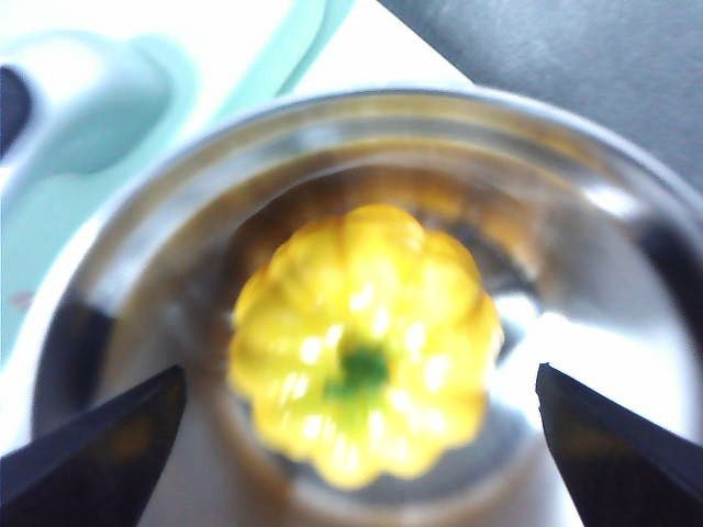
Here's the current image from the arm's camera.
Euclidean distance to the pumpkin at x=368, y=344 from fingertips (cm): 1
